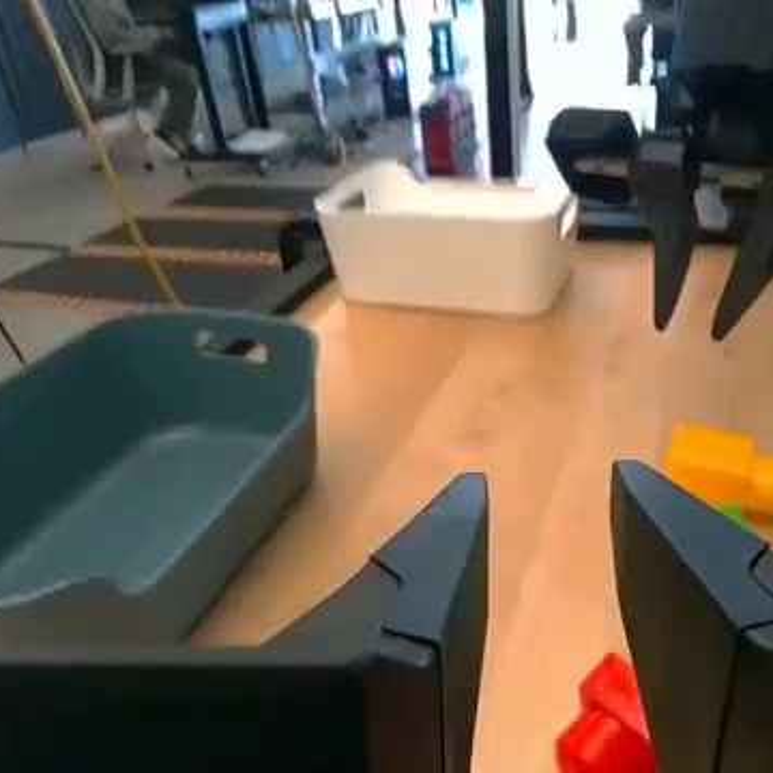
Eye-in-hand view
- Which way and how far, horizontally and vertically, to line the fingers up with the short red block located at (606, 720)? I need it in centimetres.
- 3.3 cm to the right, 11.8 cm down
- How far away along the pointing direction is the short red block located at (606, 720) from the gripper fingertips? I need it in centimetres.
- 7.6 cm
